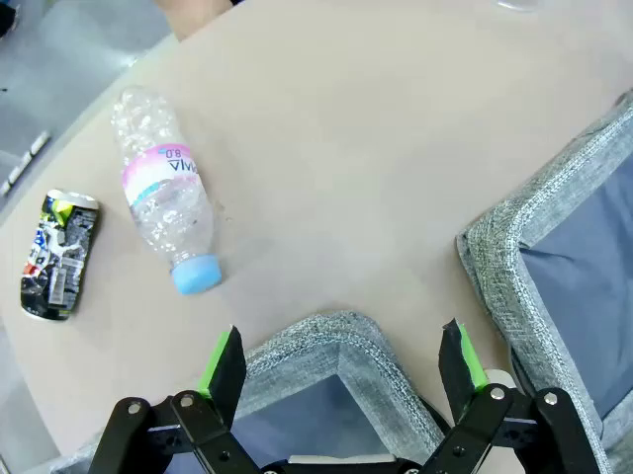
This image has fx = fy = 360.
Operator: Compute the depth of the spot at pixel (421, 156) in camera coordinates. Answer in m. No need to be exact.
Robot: 0.24 m
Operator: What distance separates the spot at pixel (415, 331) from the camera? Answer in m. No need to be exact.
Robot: 0.23 m
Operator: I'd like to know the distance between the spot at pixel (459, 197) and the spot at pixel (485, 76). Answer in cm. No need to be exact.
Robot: 10 cm
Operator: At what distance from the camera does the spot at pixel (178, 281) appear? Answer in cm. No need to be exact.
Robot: 22 cm
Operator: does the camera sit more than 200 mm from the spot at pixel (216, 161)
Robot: yes
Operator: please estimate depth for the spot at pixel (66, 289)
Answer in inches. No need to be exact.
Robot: 10 in
